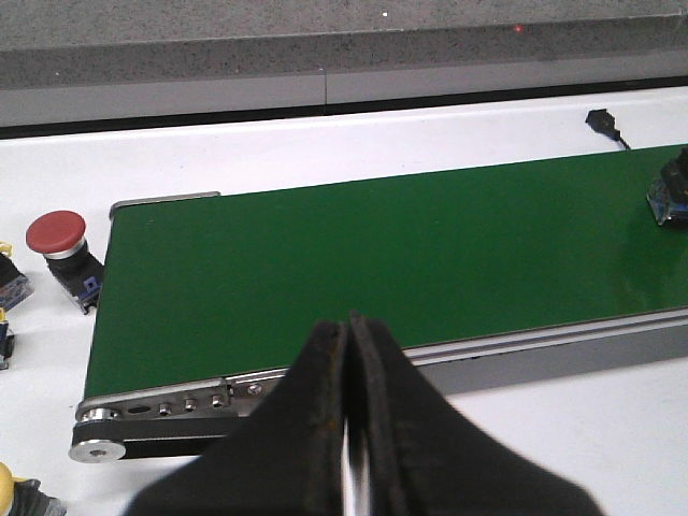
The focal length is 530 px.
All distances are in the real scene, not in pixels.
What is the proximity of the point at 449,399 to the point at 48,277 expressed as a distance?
32.6 cm

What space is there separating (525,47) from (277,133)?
27.2 centimetres

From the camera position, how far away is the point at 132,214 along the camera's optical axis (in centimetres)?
38.1

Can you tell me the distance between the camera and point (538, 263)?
0.355 m

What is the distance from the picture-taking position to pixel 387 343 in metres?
0.102

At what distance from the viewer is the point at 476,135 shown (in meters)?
0.561

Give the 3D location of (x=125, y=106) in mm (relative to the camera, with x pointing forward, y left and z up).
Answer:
(545, 226, 131)

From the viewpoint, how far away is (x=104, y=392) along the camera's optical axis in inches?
11.43

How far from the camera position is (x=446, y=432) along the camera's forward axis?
0.072 m

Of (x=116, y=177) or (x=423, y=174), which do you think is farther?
(x=116, y=177)

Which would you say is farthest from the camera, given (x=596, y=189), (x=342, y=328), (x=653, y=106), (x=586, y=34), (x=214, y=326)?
(x=653, y=106)

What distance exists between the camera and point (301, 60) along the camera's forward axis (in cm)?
52.8

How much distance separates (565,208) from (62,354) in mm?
381

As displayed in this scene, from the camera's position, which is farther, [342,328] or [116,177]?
[116,177]

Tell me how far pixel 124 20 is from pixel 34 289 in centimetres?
27.0

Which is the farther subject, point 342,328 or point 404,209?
point 404,209

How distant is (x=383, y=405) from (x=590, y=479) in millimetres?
314

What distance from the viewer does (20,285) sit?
405 mm

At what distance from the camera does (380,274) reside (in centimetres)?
34.9

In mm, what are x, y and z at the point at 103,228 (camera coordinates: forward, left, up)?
(464, 211, 5)

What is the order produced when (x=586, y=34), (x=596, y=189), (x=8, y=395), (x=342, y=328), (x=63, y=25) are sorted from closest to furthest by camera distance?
1. (x=342, y=328)
2. (x=8, y=395)
3. (x=596, y=189)
4. (x=63, y=25)
5. (x=586, y=34)

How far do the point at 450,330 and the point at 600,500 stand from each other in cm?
13.5

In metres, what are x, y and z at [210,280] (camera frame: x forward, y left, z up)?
(0.345, 0.088, -0.030)
